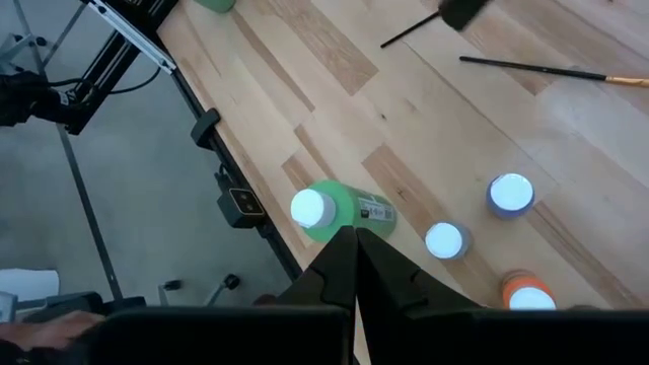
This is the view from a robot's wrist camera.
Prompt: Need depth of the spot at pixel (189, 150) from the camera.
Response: 68.3 inches

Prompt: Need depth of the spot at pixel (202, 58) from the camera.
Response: 21.7 inches

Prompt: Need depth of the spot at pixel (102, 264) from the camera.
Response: 76.8 inches

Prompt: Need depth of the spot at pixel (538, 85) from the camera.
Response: 12.8 inches

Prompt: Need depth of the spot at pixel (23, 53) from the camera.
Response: 109.0 inches

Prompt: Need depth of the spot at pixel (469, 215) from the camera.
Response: 13.3 inches

